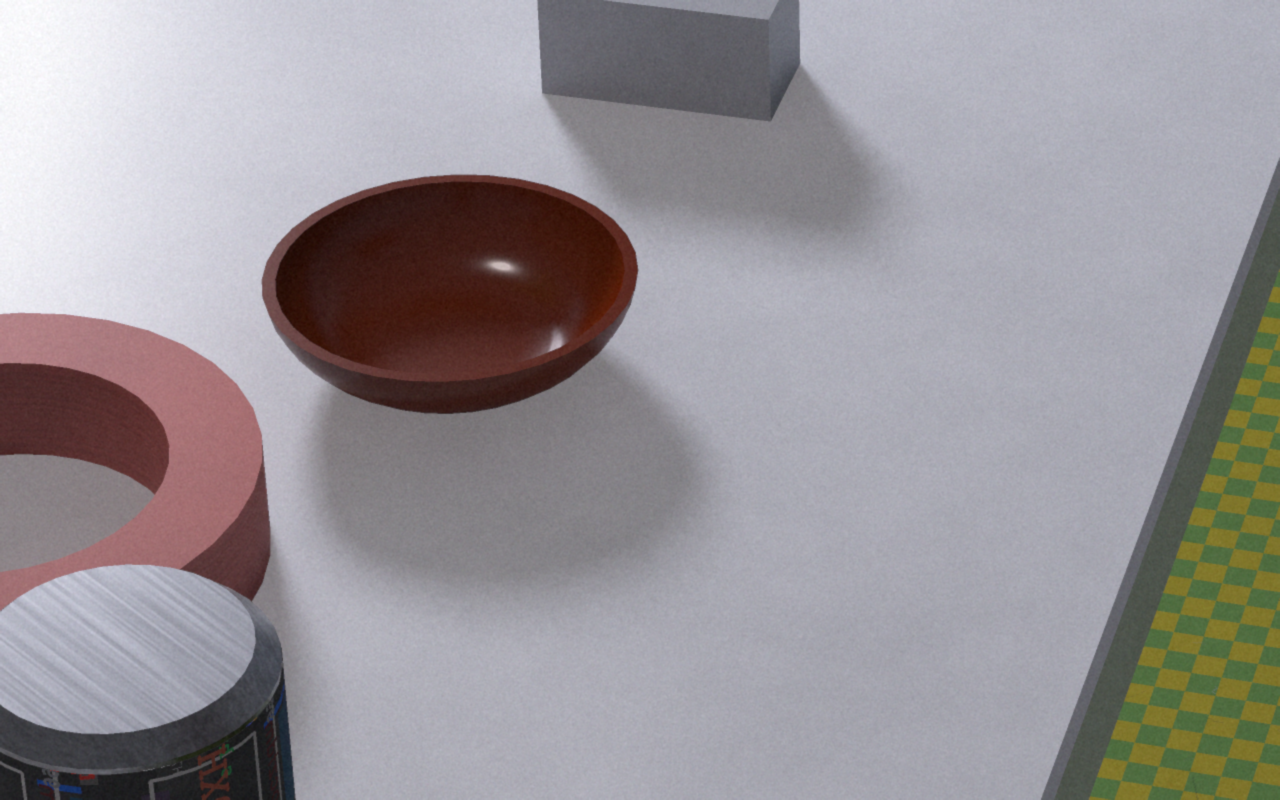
**Question:** So how far away from us is the bowl at [450, 291] in this picture? Use a full sentence.
**Answer:** The z-distance from the camera to the bowl at [450, 291] is 114.1 cm.

**Question:** If you measured from the camera, would the point at [1090, 13] or the point at [573, 752] be closer? Use a full sentence.
**Answer:** Of the point at [1090, 13] and the point at [573, 752], the camera is closer to the point at [573, 752].

**Question:** distance from the point at [1090, 13] to the bowl at [450, 291]? Use a full sentence.
**Answer:** The Euclidean distance from the point at [1090, 13] to the bowl at [450, 291] measures 19.5 cm.

**Question:** Camera distance of the point at [625, 59]? Use a full sentence.
**Answer:** From the viewpoint of this photo, the point at [625, 59] is 120.6 cm away.

**Question:** Camera-to-point at [1028, 619] range? Use a full sentence.
**Answer:** The range from the camera to the point at [1028, 619] is 104.1 cm.

**Question:** What's the as-the-crow-flies distance from the point at [107, 4] to the point at [1028, 619]? Use a full sentence.
**Answer:** The 3D distance between the point at [107, 4] and the point at [1028, 619] comes to 33.7 cm.

**Question:** How far away from the viewer does the point at [6, 559] sit? Use a full sentence.
**Answer:** In this image, the depth of the point at [6, 559] is roughly 107.0 cm.

**Question:** What distance separates the point at [107, 4] from the camera? Tell me briefly.
**Answer:** The depth of the point at [107, 4] is 126.0 cm.

